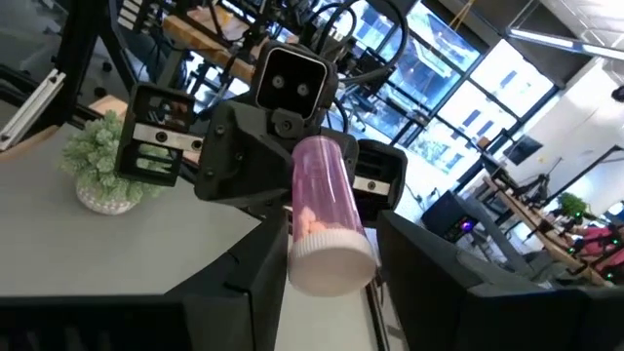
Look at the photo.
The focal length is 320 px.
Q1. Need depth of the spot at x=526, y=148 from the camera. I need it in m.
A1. roughly 3.953 meters

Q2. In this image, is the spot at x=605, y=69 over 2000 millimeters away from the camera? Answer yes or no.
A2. yes

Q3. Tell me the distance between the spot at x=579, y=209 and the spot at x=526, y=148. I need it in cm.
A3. roughly 92.8 centimeters

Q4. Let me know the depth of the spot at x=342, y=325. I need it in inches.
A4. roughly 23.9 inches

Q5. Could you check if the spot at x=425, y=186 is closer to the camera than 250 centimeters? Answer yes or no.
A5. no

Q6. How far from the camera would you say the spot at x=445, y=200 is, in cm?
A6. roughly 362.7 centimeters

